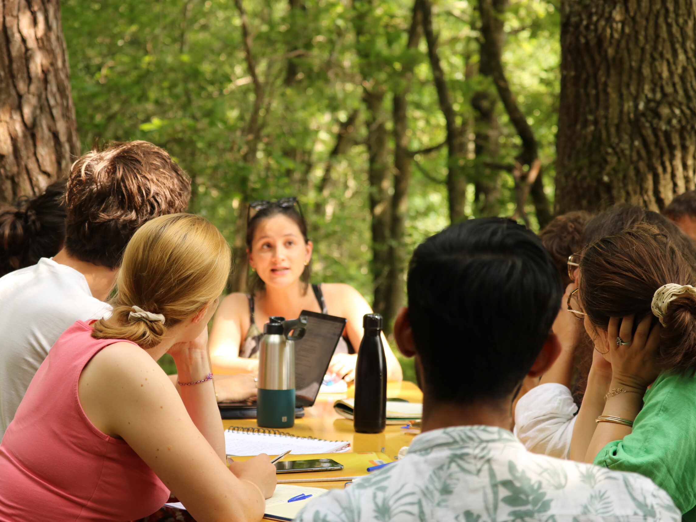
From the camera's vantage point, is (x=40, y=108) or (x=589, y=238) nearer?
(x=589, y=238)

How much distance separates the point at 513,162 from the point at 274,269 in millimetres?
3435

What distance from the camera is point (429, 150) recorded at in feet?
32.1

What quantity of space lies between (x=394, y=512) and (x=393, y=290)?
9.38 meters

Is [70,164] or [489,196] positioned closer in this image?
[70,164]

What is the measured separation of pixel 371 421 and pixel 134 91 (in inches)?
184

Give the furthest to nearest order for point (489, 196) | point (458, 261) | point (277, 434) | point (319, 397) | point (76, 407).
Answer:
point (489, 196)
point (319, 397)
point (277, 434)
point (76, 407)
point (458, 261)

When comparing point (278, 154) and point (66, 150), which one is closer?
point (66, 150)

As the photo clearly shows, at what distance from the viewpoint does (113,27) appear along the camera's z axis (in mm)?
6708

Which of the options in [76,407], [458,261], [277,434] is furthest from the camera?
[277,434]

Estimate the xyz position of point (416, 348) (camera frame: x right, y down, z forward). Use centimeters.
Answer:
(11, 14, 107)

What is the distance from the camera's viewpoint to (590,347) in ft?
7.06

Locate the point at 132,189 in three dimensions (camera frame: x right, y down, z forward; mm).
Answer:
(-633, -212, 1995)

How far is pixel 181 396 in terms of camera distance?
6.34 feet

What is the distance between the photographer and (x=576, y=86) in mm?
3722

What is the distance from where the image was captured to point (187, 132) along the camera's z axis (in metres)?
6.06

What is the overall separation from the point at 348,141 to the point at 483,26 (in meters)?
4.20

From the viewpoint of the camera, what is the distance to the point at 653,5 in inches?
135

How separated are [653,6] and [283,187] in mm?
4199

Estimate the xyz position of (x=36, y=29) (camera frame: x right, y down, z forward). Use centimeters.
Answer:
(-150, -111, 326)

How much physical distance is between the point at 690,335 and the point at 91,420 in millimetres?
1287

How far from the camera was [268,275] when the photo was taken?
12.0ft

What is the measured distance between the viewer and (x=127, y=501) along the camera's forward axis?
149 centimetres
